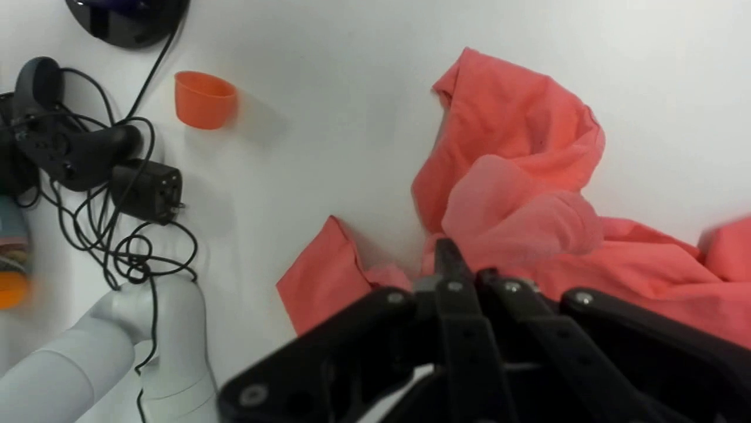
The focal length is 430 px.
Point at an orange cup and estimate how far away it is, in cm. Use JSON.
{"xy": [205, 103], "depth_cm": 41.7}
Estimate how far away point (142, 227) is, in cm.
52.6
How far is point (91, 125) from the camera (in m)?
0.516
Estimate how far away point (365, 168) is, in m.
0.436
